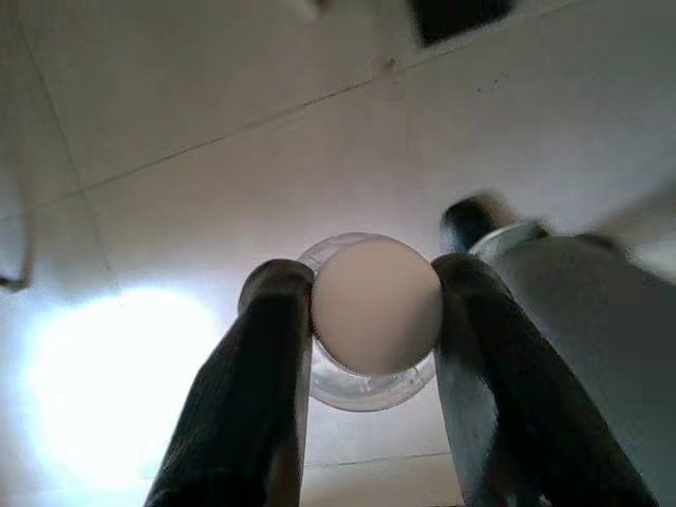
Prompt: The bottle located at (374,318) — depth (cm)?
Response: 8.7 cm

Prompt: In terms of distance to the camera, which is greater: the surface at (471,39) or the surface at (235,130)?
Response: the surface at (235,130)

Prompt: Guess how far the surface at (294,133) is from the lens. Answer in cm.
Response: 62.1 cm

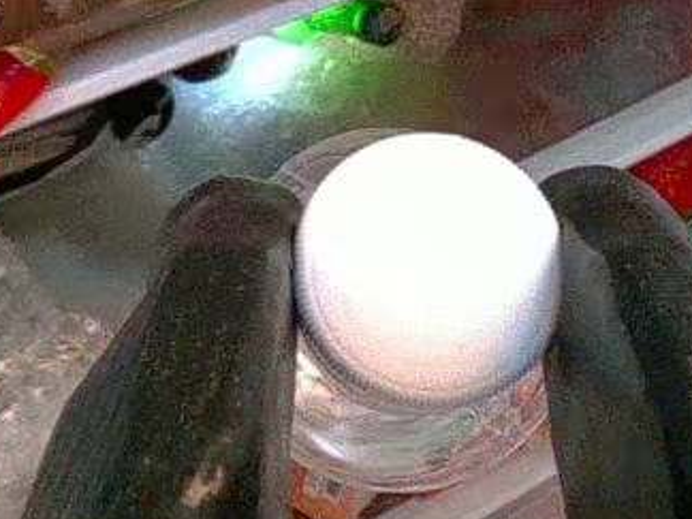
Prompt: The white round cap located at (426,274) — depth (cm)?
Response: 8.6 cm

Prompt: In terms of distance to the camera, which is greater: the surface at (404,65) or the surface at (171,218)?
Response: the surface at (404,65)

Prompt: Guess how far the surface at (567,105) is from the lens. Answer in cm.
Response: 49.3 cm

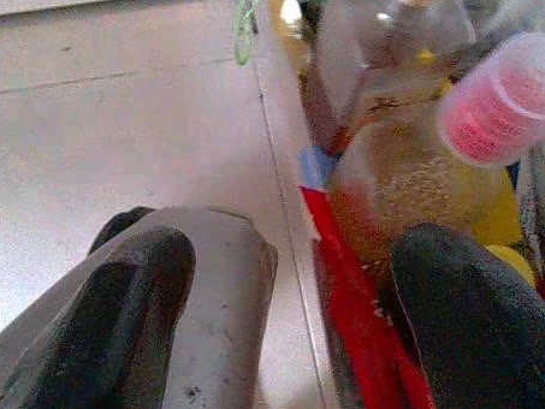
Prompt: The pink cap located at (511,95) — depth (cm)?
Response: 16.9 cm

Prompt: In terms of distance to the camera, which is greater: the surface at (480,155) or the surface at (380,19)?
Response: the surface at (380,19)

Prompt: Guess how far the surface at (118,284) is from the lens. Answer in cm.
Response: 7.5 cm

